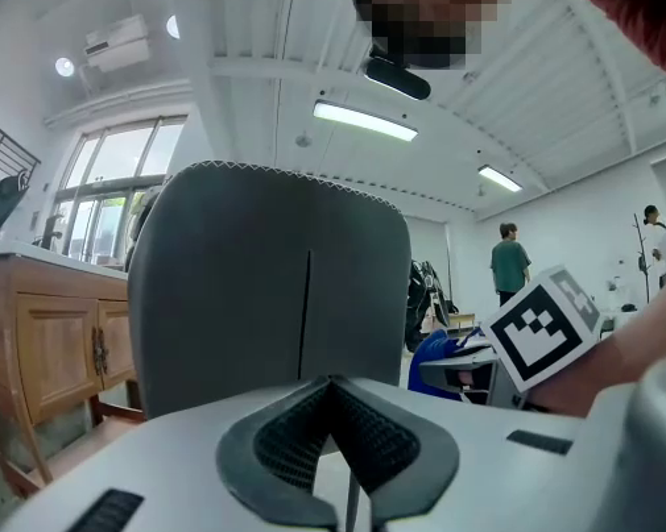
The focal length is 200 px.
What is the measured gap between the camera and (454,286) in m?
3.996

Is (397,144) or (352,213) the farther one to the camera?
(397,144)

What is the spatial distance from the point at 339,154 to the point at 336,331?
3136 mm

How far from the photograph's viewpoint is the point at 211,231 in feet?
0.531

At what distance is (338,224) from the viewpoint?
0.213 meters

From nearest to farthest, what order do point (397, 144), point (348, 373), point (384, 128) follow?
point (348, 373) → point (384, 128) → point (397, 144)

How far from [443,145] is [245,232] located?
3327 millimetres

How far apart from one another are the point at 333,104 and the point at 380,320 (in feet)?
7.068

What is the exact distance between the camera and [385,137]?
2.458 m

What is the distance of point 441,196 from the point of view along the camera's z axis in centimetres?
392.3

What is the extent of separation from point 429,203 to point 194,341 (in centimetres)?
471.2

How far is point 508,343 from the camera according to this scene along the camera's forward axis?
117 mm

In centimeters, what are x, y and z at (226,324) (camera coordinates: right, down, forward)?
(-10.2, 5.5, 17.2)

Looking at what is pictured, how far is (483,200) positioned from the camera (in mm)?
3874

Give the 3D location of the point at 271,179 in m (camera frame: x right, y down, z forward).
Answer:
(-0.059, -0.084, 0.181)

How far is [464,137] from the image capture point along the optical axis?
7.400ft

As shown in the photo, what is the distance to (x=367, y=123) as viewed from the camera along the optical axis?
1857 mm

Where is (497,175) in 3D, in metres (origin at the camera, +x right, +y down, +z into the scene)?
(2.496, -1.402, 2.441)

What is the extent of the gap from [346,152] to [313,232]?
306.4cm

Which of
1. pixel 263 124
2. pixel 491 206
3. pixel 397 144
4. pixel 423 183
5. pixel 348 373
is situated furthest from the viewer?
pixel 491 206

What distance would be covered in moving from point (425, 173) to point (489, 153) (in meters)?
1.103

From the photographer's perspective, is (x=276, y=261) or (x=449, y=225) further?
(x=449, y=225)

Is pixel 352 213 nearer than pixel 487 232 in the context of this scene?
Yes
